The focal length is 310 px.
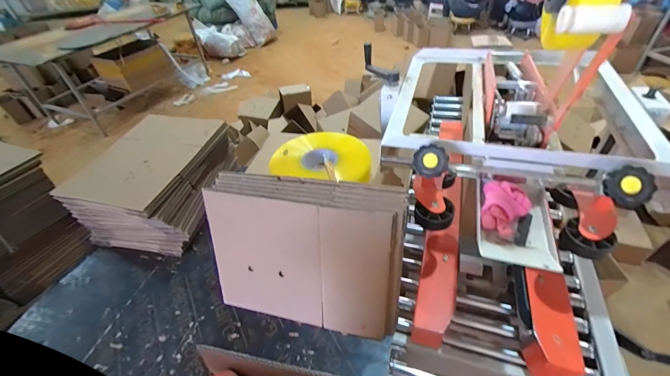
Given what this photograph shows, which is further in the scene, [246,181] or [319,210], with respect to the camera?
[246,181]

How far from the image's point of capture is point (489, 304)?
80.6 cm

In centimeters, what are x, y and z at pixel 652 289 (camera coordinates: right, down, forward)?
(195.3, 62.4, 190.0)

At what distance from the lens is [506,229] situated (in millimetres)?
553

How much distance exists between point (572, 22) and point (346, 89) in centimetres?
239.2

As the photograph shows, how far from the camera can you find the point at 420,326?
0.65m

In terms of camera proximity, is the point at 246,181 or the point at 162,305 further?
the point at 162,305

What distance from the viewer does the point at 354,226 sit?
59.4 centimetres

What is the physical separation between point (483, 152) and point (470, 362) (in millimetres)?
470

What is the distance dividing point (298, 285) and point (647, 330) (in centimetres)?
202.6

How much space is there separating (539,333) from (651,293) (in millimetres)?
2028

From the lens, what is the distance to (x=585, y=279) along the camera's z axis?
0.80m

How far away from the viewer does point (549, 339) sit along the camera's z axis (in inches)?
24.05

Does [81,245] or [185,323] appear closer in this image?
[185,323]

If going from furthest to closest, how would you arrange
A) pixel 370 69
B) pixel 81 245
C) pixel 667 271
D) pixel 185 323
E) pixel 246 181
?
1. pixel 667 271
2. pixel 81 245
3. pixel 370 69
4. pixel 185 323
5. pixel 246 181

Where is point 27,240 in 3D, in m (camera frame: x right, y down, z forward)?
(-1.081, 0.186, 1.086)

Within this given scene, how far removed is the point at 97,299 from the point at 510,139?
1177mm

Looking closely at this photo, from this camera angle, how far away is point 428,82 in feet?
5.13

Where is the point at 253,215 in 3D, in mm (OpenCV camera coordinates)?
(-204, 70, 770)

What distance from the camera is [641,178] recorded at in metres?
0.51

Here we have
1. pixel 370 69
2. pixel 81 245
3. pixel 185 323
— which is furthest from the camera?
pixel 81 245

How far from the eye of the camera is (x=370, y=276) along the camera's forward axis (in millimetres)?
639

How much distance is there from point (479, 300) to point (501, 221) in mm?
365
